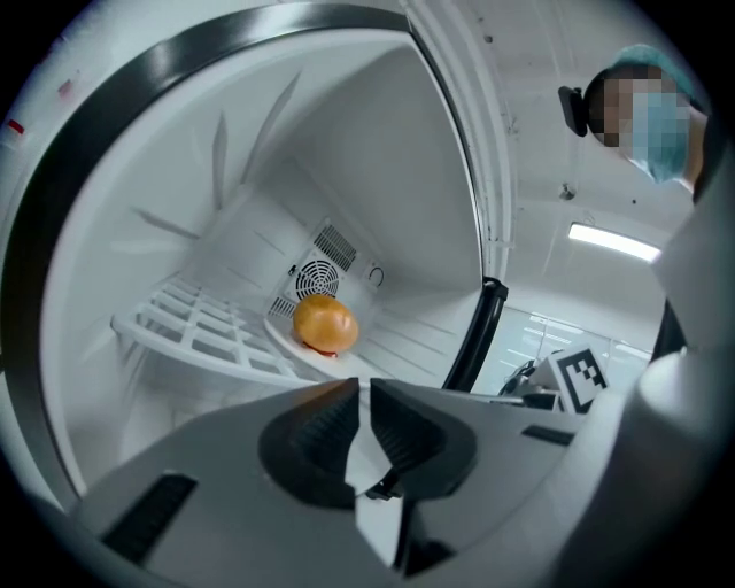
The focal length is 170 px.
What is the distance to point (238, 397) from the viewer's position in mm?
221

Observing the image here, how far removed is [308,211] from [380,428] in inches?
11.10

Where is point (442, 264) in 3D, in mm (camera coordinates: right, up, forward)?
(136, 55, 297)

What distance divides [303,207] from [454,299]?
0.32 m

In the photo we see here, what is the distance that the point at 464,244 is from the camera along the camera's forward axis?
227 mm

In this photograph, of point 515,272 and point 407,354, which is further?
point 515,272

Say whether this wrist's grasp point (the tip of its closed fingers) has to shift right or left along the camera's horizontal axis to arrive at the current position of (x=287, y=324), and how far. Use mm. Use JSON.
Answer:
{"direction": "left", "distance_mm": 138}

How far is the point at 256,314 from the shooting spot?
0.23 m

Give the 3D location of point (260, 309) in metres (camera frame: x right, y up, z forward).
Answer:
(-0.159, -0.022, 0.233)

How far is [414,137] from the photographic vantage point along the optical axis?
0.13m

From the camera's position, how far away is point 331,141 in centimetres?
16.6

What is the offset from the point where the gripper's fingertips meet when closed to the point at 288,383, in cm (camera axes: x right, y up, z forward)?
(-5.8, -0.3, -1.2)

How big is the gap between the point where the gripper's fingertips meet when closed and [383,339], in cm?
26.2

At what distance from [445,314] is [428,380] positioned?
0.13 metres

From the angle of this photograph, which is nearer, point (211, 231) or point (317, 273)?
point (211, 231)

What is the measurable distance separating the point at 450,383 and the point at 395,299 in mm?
210

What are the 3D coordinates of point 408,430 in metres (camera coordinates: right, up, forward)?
(0.020, -0.065, 0.070)

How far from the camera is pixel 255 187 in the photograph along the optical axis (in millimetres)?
184

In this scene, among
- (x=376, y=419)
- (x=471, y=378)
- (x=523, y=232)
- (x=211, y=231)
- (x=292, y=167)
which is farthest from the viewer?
(x=523, y=232)

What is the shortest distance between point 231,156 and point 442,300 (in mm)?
364

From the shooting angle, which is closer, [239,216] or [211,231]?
[211,231]

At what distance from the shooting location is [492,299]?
297 millimetres

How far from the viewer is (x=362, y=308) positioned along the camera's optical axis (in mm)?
384

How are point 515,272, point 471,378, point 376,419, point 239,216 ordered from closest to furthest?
point 376,419
point 239,216
point 471,378
point 515,272

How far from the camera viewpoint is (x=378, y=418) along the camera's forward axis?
3.74 inches

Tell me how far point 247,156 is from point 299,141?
131 millimetres

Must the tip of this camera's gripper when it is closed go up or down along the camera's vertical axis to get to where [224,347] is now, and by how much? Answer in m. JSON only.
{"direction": "up", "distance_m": 0.021}
